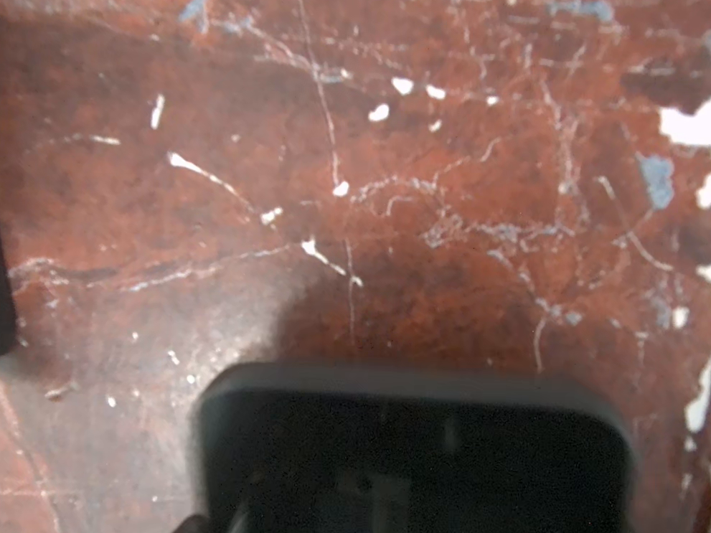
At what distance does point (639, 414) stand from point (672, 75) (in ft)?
0.187

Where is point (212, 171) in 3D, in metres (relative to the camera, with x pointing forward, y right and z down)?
(0.096, -0.027, -0.017)

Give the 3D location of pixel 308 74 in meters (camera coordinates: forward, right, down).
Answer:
(0.089, -0.008, -0.032)

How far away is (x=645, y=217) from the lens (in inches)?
3.19

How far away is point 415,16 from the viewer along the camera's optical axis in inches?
3.28

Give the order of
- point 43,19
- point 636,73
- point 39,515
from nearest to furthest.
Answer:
point 636,73 < point 43,19 < point 39,515

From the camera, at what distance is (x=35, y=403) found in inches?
4.47

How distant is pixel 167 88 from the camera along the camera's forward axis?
0.095 meters

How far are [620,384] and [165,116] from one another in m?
0.098

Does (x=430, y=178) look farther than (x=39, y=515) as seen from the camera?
No

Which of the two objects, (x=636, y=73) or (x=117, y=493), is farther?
(x=117, y=493)

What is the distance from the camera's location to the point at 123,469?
0.112m

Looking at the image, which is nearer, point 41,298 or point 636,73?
point 636,73

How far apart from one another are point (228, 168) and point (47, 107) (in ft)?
0.125

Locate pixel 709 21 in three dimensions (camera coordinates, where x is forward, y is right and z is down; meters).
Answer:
(0.074, 0.058, -0.037)

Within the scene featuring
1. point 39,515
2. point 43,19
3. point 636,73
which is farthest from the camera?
point 39,515

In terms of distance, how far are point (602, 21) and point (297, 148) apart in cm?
5.6

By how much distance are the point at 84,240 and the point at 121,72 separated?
0.032 m

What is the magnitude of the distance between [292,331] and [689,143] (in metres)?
0.079

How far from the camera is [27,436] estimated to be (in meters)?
0.115

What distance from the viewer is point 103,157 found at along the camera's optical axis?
3.94 inches

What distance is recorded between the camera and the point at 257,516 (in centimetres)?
9.1

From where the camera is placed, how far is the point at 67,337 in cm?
10.9
